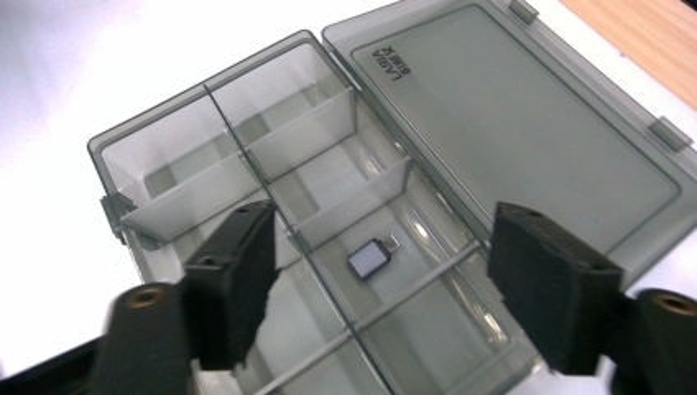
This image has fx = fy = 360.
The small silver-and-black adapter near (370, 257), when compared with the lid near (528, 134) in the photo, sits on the left.
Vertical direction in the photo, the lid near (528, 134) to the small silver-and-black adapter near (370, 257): down.
